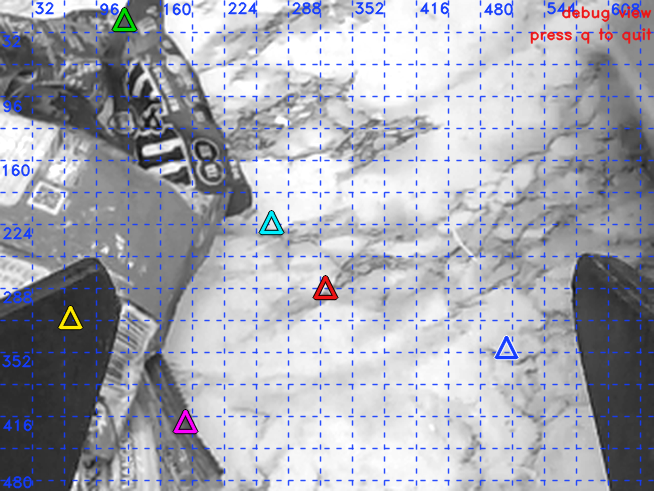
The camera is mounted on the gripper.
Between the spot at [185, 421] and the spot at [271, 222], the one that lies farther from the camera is the spot at [271, 222].
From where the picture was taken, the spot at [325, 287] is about 40.2 cm away.
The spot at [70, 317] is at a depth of 13.1 cm.
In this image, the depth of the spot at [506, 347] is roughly 41.2 cm.
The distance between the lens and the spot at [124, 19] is 39.6 cm.
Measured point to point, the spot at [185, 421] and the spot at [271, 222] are 11.6 cm apart.
